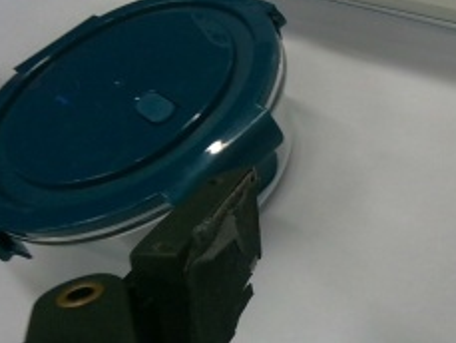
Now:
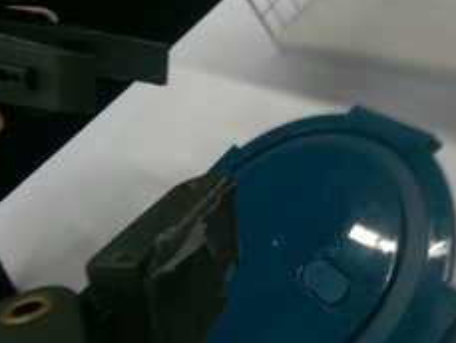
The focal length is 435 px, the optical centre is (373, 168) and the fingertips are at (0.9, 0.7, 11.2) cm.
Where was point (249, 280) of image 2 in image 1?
[87, 110]
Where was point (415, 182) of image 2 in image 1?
[250, 38]
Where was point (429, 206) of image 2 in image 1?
[257, 53]
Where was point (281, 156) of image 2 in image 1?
[139, 21]
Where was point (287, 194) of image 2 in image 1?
[136, 48]
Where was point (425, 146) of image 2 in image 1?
[266, 13]
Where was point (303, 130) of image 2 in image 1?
[163, 2]
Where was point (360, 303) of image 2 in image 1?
[181, 121]
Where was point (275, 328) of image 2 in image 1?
[101, 144]
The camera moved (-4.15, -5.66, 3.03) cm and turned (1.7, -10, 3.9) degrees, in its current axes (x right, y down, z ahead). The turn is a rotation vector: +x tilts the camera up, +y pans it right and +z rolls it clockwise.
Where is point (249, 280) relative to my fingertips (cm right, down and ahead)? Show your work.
In image 1: (87, 110)
Lens distortion: small
Corrected for the turn = (87, 110) rotated by (-1.7, 10, -3.9) degrees = (184, 143)
Disparity in y = 143 - 280 = -137 px
Pixels from centre = 143 - 168 = -25 px
Depth = (focal length * move down - pixels from centre * move ahead) / disparity = (435 * (-5.66) - (-25) * 3.03) / (-137) = (-2462.1 - (-75.75)) / (-137) = -2386.35 / (-137) = 17.4 cm
Right of the camera = (x - centre x) * depth / focal length = (249 - 373) * 17.4 / 435 = -5.0 cm
Down from the camera = (y - centre y) * depth / focal length = (280 - 168) * 17.4 / 435 = 4.5 cm
From the fingertips = (right, down, depth) - fingertips = (-5.0, 4.5, 17.4) - (0.9, 0.7, 11.2) = (-5.9, 3.8, 6.2) cm
Would closing now pinch that exact spot? no
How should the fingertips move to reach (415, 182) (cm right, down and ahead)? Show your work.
In image 1: (250, 38)
Lens distortion: small
Corrected for the turn = (250, 38) rotated by (-1.7, 10, -3.9) degrees = (322, 62)
Disparity in y = 62 - 182 = -120 px
Pixels from centre = 62 - 168 = -106 px
Depth = (focal length * move down - pixels from centre * move ahead) / disparity = (435 * (-5.66) - (-106) * 3.03) / (-120) = (-2462.1 - (-321.18)) / (-120) = -2140.92 / (-120) = 17.8 cm
Right of the camera = (x - centre x) * depth / focal length = (415 - 373) * 17.8 / 435 = 1.7 cm
Down from the camera = (y - centre y) * depth / focal length = (182 - 168) * 17.8 / 435 = 0.6 cm
From the fingertips = (right, down, depth) - fingertips = (1.7, 0.6, 17.8) - (0.9, 0.7, 11.2) = (0.8, -0.1, 6.6) cm
Would closing now pinch that exact spot? no
